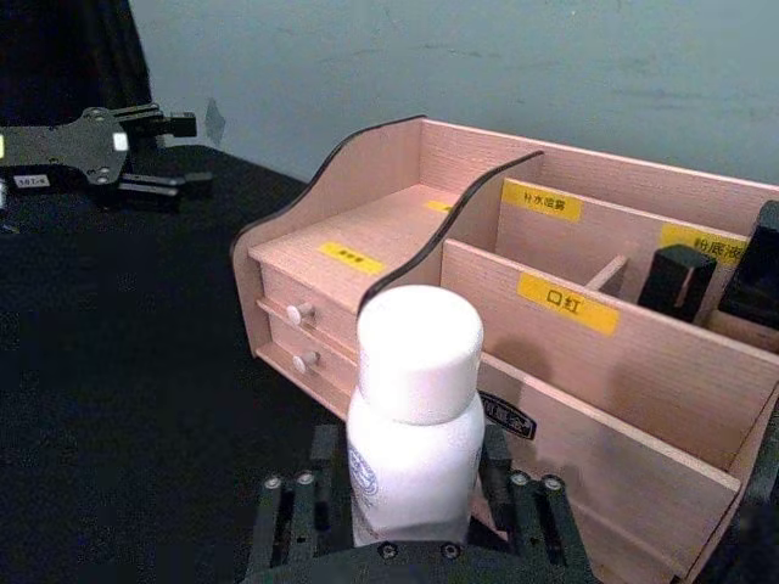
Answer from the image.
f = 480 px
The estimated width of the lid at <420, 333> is 3.2 cm.
